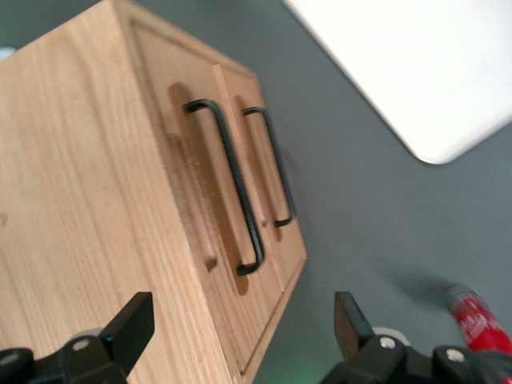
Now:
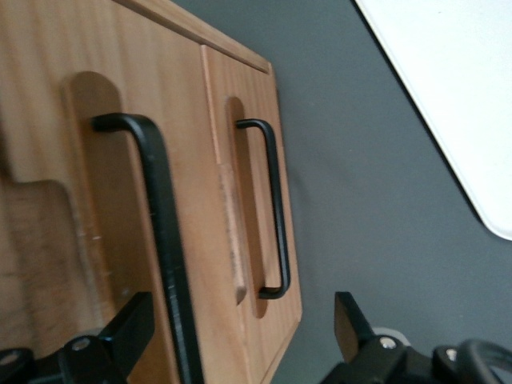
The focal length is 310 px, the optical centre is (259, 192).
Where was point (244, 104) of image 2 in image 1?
[245, 99]
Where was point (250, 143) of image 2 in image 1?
[252, 126]
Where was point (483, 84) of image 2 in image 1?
[400, 65]
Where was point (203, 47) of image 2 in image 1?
[218, 65]
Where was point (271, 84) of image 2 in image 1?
[257, 85]
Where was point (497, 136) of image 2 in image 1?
[414, 98]
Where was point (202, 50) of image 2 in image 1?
[218, 67]
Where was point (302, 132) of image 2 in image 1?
[285, 117]
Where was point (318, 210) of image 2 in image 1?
[305, 171]
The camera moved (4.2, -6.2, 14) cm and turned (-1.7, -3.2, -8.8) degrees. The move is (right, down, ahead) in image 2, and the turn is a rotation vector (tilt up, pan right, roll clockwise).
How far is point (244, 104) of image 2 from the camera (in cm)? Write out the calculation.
Same point in image 1: (245, 99)
Lens distortion: small
Corrected for the turn = (245, 99) rotated by (1.7, 3.2, 8.8) degrees = (277, 89)
Shift in x = 277 - 244 = 33 px
Pixels from centre = 277 - 259 = 18 px
Depth = (focal length · move right - pixels from centre · move ahead) / shift = (310 · 4.2 - 18 · 14) / 33 = (1302 - 252) / 33 = 1050 / 33 = 31.8 cm
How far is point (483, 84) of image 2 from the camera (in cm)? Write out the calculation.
Same point in image 1: (400, 65)
Lens distortion: small
Corrected for the turn = (400, 65) rotated by (1.7, 3.2, 8.8) degrees = (443, 76)
Shift in x = 443 - 483 = -40 px
Pixels from centre = 443 - 259 = 184 px
Depth = (focal length · move right - pixels from centre · move ahead) / shift = (310 · 4.2 - 184 · 14) / (-40) = (1302 - 2576) / (-40) = -1274 / (-40) = 31.9 cm
